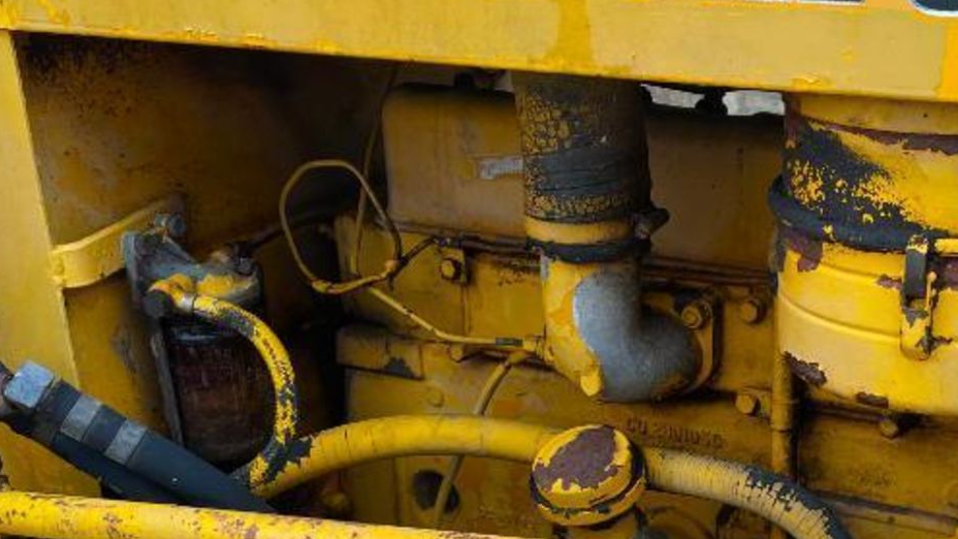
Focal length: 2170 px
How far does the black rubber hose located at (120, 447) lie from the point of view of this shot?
That's 5.0 ft.

